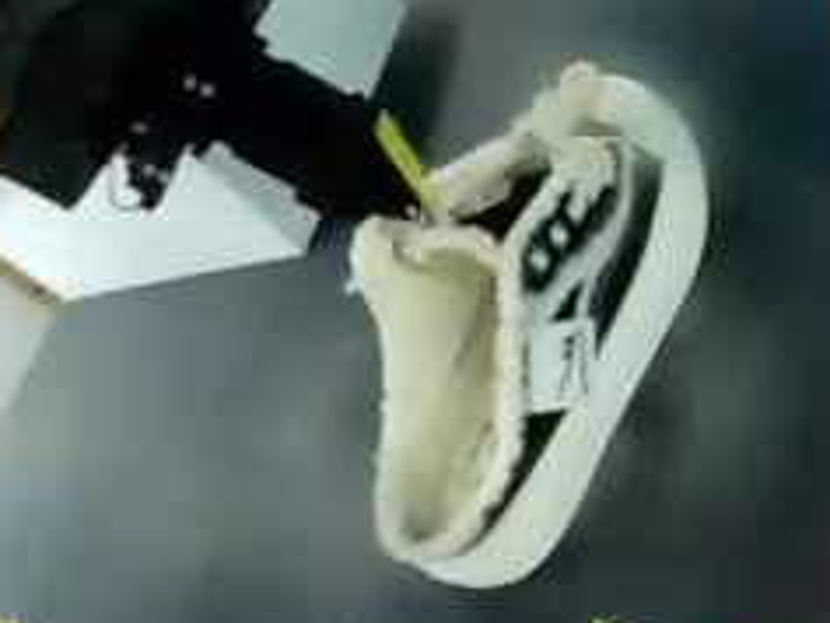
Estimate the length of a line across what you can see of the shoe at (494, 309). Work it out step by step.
Real span ≈ 13.7 cm
Edges: (357, 239), (637, 383)
Span in the image = √((637 - 357)² + (383 - 239)²) = 315 px
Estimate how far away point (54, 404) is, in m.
0.68
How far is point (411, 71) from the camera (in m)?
0.56
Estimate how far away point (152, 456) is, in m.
0.53
